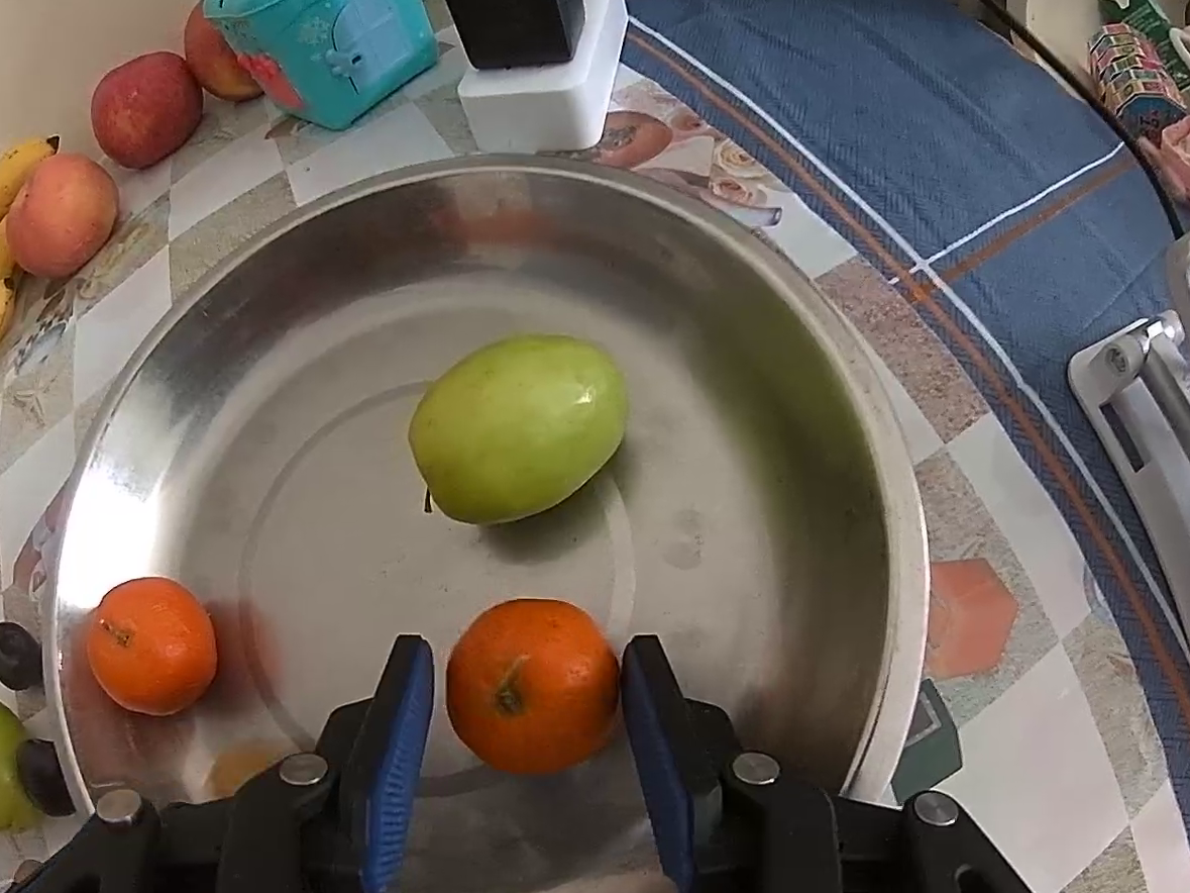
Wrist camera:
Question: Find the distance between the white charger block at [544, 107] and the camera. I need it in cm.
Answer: About 18.6cm.

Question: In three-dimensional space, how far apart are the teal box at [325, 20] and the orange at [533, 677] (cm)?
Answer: That's roughly 25.4cm.

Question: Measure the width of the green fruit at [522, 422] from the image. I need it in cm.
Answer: Probably around 4.9cm.

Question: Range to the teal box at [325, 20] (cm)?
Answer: Maybe 18.9cm.

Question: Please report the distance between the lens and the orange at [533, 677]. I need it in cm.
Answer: About 10.8cm from the camera.

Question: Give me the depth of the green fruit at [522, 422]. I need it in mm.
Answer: The green fruit at [522, 422] sits about 127mm away.

